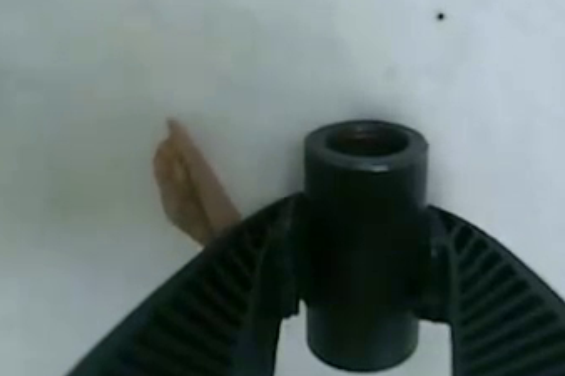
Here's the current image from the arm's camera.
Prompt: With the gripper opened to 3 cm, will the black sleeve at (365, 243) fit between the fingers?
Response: yes

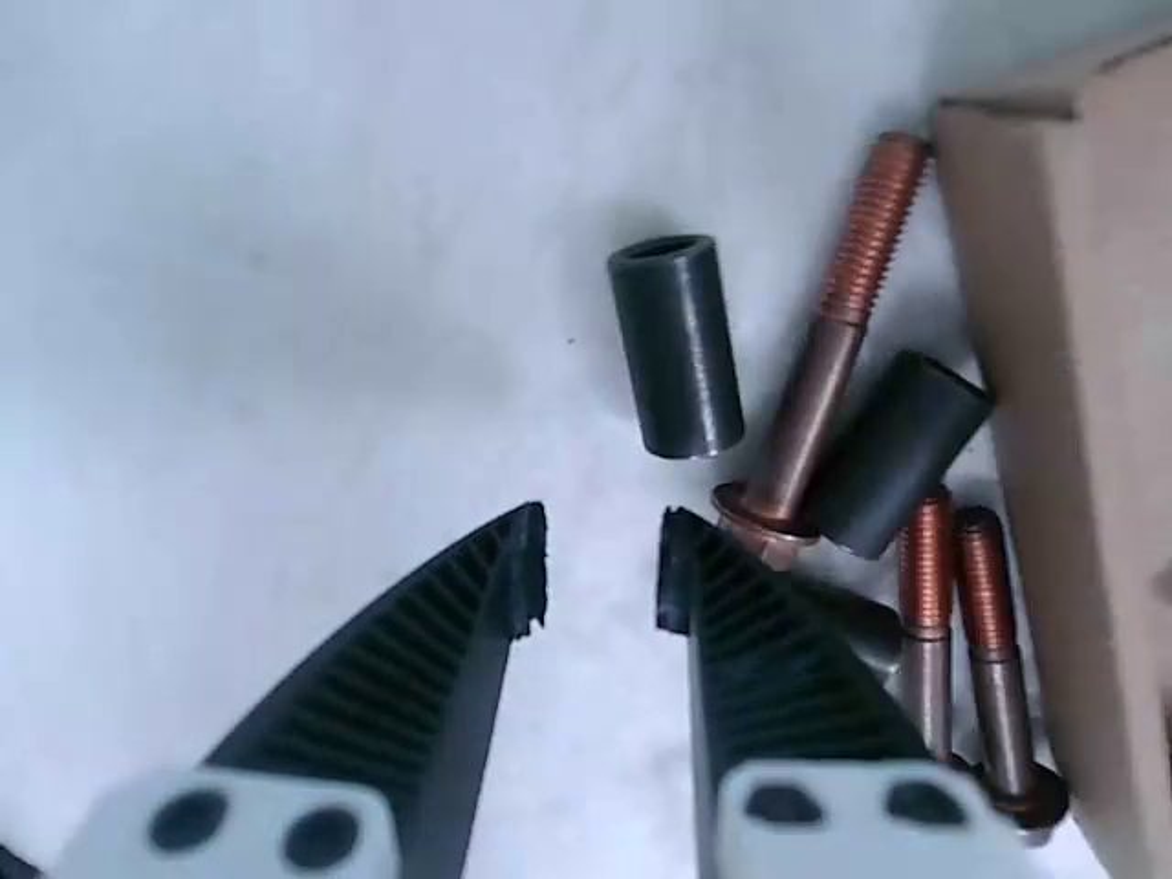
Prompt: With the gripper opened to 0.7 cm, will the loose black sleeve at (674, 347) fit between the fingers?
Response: no

